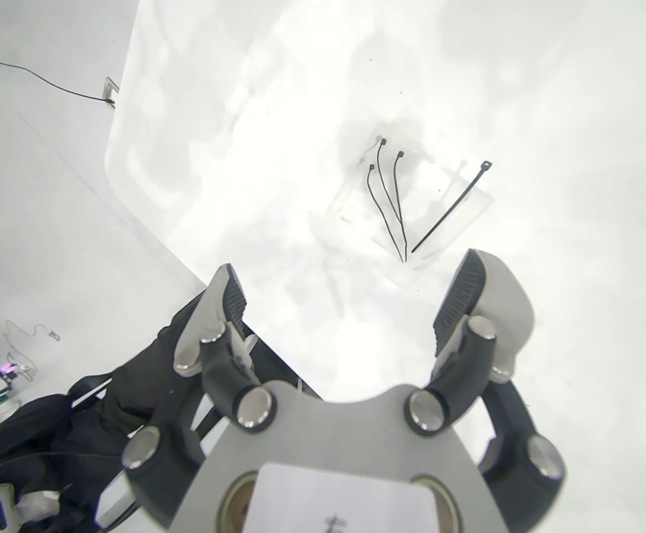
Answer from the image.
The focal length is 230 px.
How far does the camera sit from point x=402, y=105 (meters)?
0.173 m.
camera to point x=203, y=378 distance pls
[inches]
2.7 in.
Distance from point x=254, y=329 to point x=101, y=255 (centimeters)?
189.9 cm.
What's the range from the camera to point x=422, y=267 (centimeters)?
21.4 cm.
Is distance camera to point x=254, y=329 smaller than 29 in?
Yep.
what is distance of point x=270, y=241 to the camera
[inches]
10.0 in.
